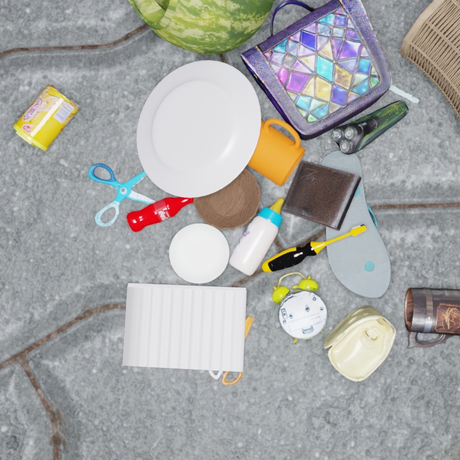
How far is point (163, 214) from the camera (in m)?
1.009
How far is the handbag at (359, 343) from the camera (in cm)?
96.2
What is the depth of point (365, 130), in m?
0.990
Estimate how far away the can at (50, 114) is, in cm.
102.9
